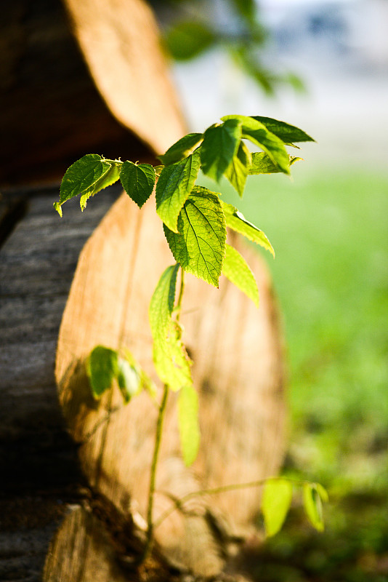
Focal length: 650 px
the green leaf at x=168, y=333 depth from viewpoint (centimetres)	39
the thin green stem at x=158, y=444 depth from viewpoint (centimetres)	44
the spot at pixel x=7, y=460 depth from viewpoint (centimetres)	44
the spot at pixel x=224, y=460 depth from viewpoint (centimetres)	64
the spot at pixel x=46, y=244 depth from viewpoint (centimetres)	47
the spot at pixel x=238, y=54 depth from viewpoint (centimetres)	62
